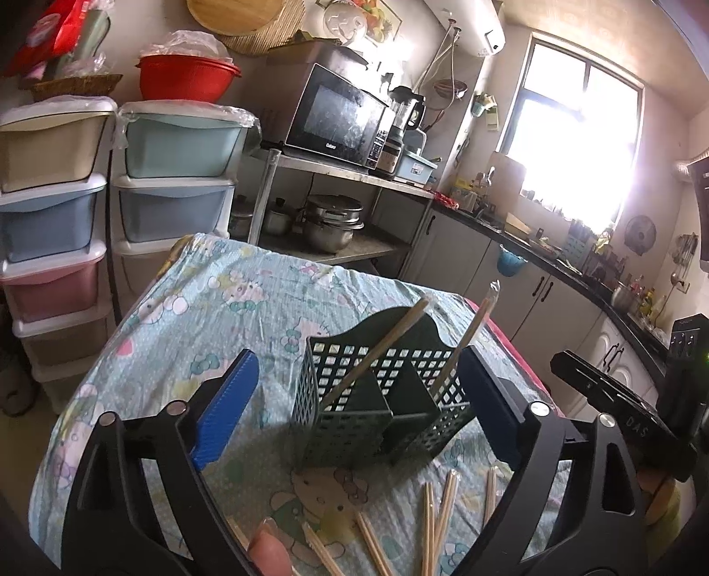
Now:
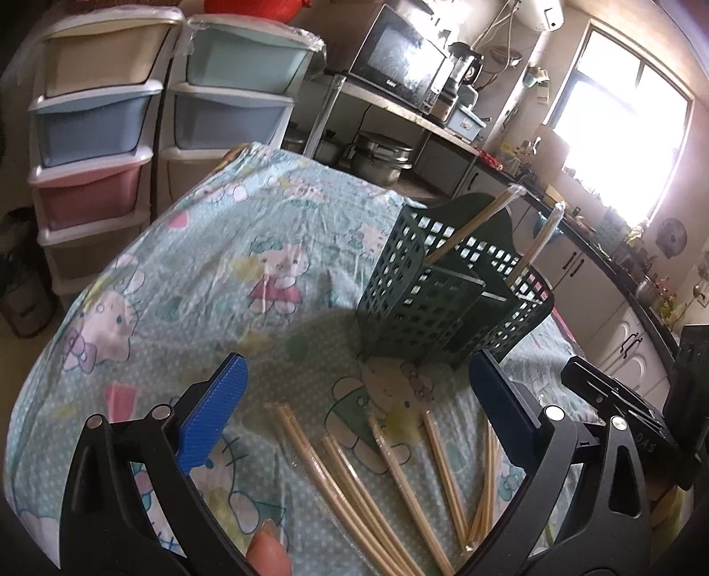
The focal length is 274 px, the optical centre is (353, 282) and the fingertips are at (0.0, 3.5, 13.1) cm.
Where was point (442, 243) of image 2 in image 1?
[358, 361]
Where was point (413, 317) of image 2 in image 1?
[330, 443]
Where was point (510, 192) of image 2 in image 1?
[426, 300]
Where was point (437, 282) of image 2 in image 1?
[341, 420]
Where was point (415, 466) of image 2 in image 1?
[350, 559]
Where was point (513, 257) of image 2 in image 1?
[445, 352]
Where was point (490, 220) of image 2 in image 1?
[407, 332]
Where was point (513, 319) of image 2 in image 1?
[440, 424]
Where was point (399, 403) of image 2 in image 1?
[332, 508]
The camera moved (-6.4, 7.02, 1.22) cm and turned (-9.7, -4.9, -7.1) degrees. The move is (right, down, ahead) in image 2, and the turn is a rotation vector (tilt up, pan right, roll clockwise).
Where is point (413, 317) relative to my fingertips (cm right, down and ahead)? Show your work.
In image 1: (330, 443)
Lens distortion: too large to triangulate
Estimated depth ≈ 21.0 cm
Right of the camera = (x − centre x) × depth ÷ focal length = (413 − 353) × 21.0 ÷ 274 = 4.6 cm
Down from the camera = (y − centre y) × depth ÷ focal length = (317 − 282) × 21.0 ÷ 274 = 2.7 cm
Offset = (right, down, depth) − fingertips = (4.6, 2.7, 21.0) − (0.0, 3.5, 13.1) = (4.6, -0.8, 7.9) cm
Between the fingers? no
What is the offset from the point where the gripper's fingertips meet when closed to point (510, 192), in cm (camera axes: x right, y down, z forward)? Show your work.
In image 1: (426, 300)
Lens distortion: too large to triangulate
Estimated depth ≈ 21.6 cm
Right of the camera ≈ 14.7 cm
Down from the camera ≈ -8.4 cm
Offset = (right, down, depth) − fingertips = (14.7, -8.4, 21.6) − (0.0, 3.5, 13.1) = (14.7, -11.9, 8.5) cm
Between the fingers? no
